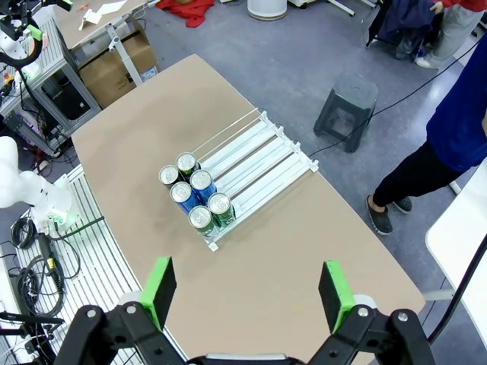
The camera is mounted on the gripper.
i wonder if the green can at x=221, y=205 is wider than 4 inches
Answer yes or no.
no

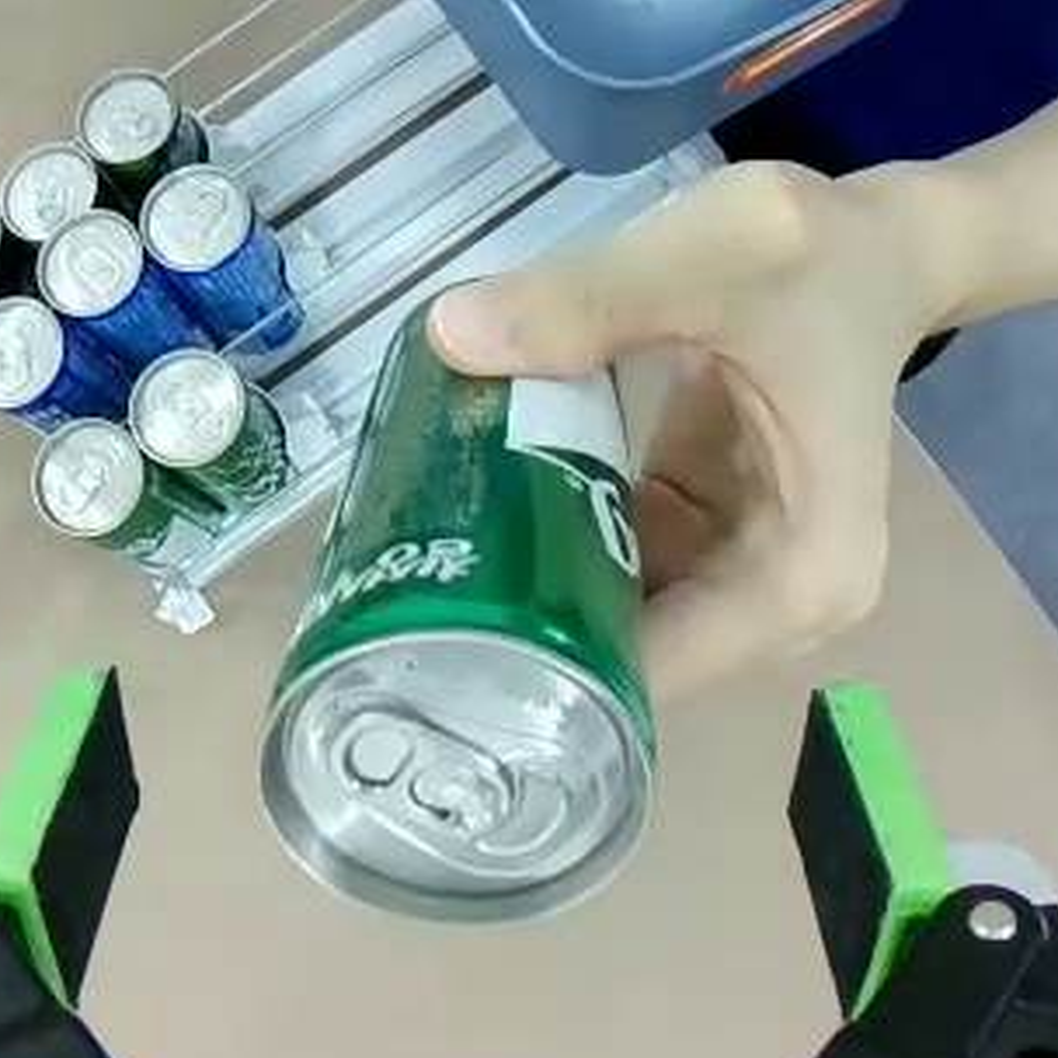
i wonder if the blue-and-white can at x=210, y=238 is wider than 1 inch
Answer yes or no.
yes

